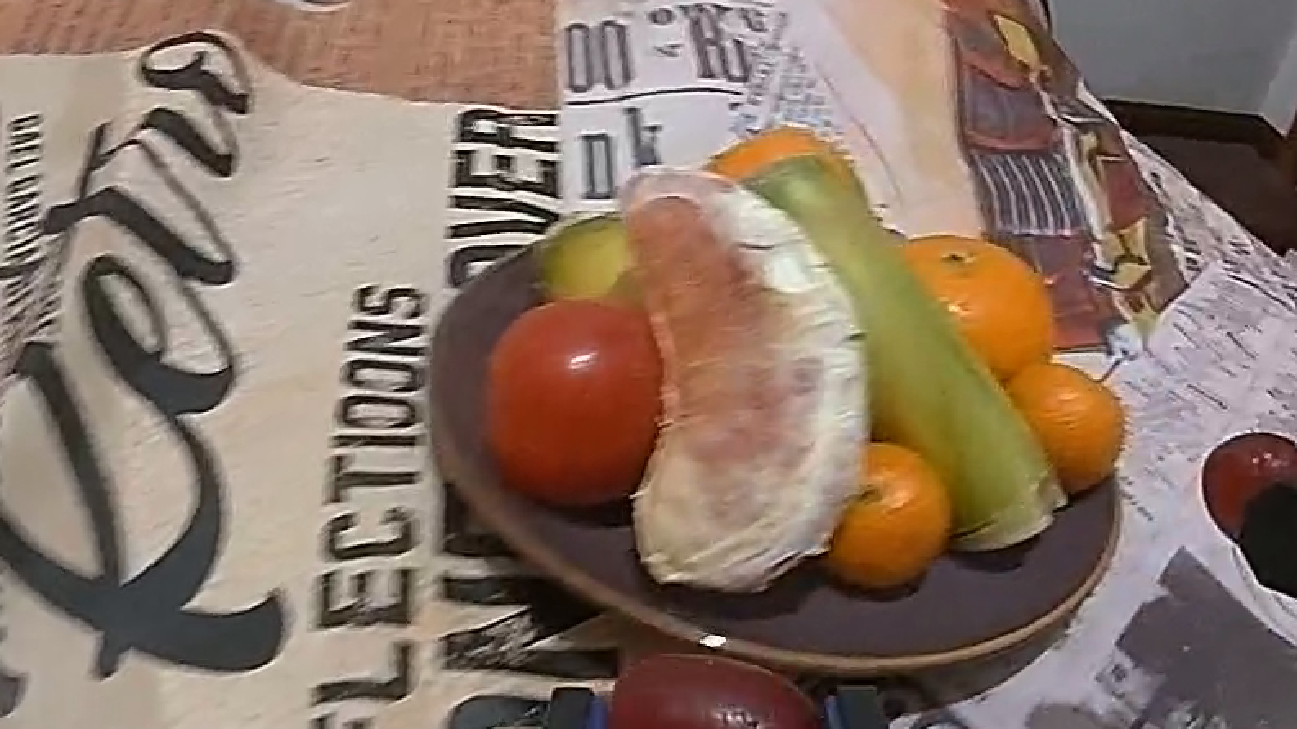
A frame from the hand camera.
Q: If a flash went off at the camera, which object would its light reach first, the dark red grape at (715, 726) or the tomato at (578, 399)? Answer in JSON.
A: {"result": "the dark red grape"}
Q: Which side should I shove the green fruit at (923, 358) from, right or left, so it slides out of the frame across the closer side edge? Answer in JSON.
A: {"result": "left"}
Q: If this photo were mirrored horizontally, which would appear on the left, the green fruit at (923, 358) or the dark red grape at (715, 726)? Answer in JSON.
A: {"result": "the green fruit"}
